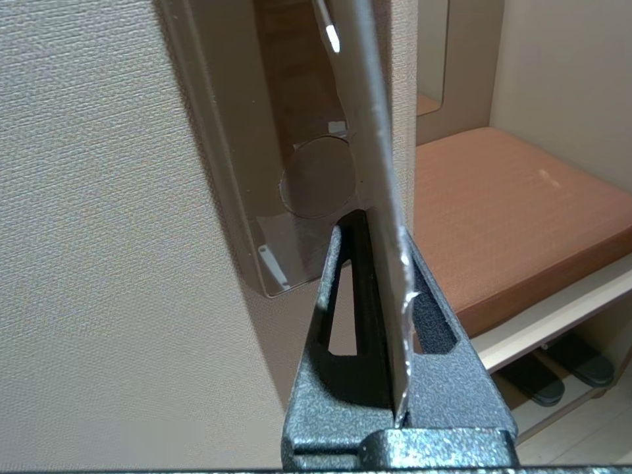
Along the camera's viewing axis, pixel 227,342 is 0.229 m out.
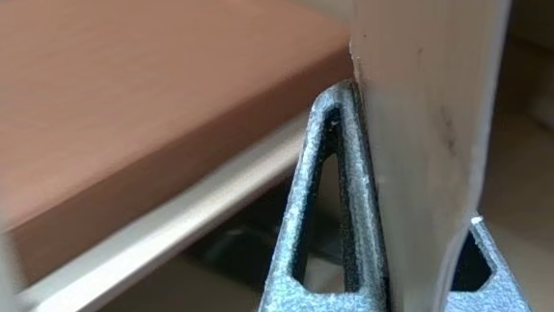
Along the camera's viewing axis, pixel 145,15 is 0.947 m out.
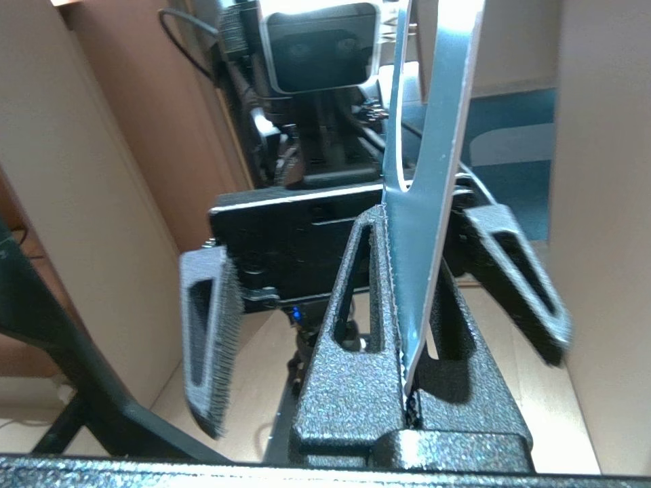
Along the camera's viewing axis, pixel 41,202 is 1.220 m out.
